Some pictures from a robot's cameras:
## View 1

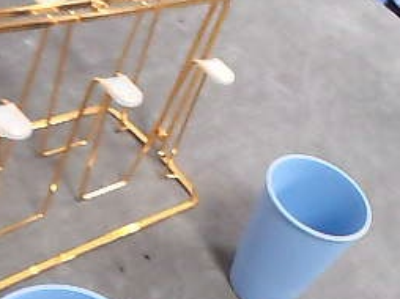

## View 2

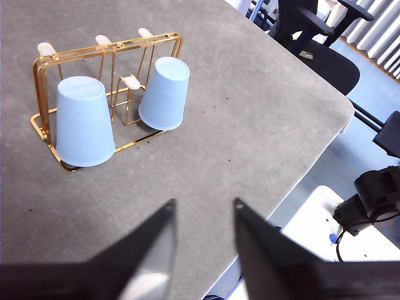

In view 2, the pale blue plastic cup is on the left.
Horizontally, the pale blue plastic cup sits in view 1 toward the right.
